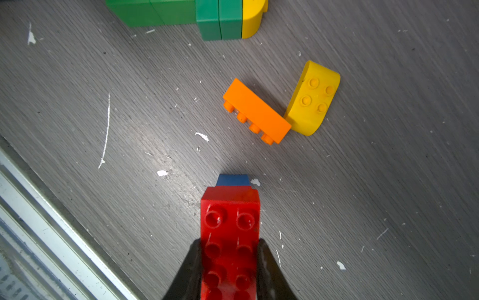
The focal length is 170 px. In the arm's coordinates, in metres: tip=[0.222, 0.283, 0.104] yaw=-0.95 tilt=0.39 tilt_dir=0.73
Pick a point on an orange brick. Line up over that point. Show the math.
Orange brick: at (267, 121)
Spot straight below the gripper: (232, 247)
Offset right in the picture ~ 0.026 m
Offset up in the picture ~ 0.071 m
Picture right, in the arm's axes = (cos(yaw), sin(yaw)) = (cos(-0.95), sin(-0.95)) = (0.582, -0.813)
Picture up, in the arm's axes = (-sin(yaw), cos(yaw)) = (0.813, 0.582)
Move = offset right * picture right + offset up * picture up = 0.026 * (0.582, -0.813) + 0.071 * (0.813, 0.582) = (0.073, 0.020) m
Goal = tip + move = (0.222, 0.283) + (0.073, 0.020) = (0.295, 0.303) m
Distance to move = sqrt(0.073**2 + 0.020**2) = 0.076 m
Lined up already (within 0.02 m)? 0.076 >= 0.02, so no
